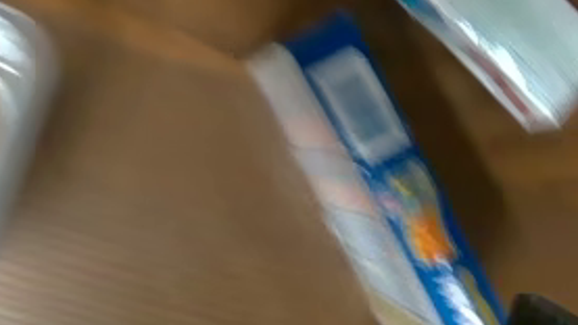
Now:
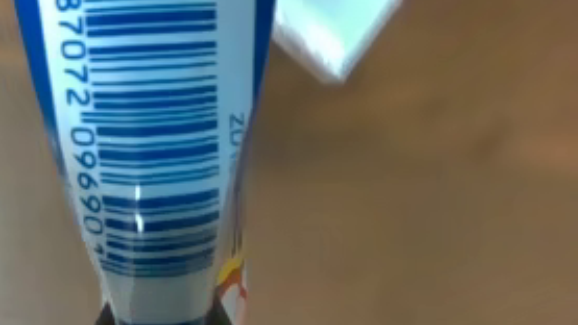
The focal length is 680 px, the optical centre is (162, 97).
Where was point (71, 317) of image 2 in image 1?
out of view
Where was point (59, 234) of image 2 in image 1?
[261, 244]
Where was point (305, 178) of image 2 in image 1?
[498, 227]
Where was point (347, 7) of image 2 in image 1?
[562, 62]
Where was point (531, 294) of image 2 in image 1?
out of view
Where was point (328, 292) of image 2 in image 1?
out of view
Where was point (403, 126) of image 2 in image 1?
out of view
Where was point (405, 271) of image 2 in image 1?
out of view
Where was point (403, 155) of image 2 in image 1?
out of view
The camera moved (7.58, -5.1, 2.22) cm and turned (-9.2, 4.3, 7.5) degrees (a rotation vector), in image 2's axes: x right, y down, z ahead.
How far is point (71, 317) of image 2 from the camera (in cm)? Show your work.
In image 1: out of view, so can't triangulate
Depth by eye ≈ 31.8 cm
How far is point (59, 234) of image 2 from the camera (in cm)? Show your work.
In image 1: (261, 244)
Lens distortion: small
Corrected for the turn = (261, 244) rotated by (9.2, -4.3, -7.5) degrees = (219, 122)
Shift in x = 219 - 59 = 160 px
Pixels from centre = 219 - 162 = 57 px
Depth = (focal length · move right - pixels from centre · move ahead) / shift = (680 · 7.58 - 57 · 2.22) / 160 = (5154.4 - 126.54) / 160 = 5027.86 / 160 = 31.4 cm
